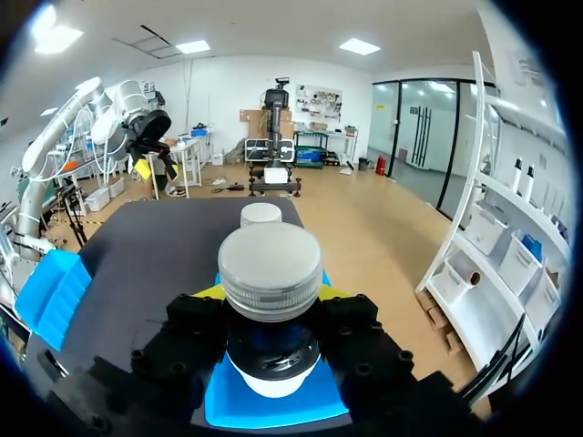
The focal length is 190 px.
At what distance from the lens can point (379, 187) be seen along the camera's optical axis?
122.44 inches

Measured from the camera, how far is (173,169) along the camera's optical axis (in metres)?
0.40

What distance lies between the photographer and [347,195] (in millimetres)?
2704

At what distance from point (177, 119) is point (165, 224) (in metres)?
4.13

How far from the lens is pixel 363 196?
8.852 ft

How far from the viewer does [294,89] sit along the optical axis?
3.59 m

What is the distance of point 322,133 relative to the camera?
387.7 centimetres

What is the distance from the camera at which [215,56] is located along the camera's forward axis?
2961mm

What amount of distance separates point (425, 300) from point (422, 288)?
111 millimetres

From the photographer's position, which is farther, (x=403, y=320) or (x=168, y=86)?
(x=168, y=86)

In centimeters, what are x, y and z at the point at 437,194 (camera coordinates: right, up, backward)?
(263.7, 31.4, -243.3)

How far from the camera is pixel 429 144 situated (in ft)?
8.06

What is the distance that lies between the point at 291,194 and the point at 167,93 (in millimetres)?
3638

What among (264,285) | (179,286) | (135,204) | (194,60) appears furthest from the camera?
(194,60)

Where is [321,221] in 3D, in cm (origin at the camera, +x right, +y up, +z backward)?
(44.0, -9.5, -207.1)

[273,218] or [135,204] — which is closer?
[273,218]

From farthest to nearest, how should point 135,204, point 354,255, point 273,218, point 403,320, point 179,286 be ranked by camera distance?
point 354,255 → point 403,320 → point 135,204 → point 179,286 → point 273,218

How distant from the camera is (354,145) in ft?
13.73

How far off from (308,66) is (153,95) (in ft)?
11.06

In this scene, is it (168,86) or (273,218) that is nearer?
(273,218)

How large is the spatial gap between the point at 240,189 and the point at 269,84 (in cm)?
256.9

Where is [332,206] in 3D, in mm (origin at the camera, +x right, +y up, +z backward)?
(650, 86, -2388)

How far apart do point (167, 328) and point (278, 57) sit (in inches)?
182.19
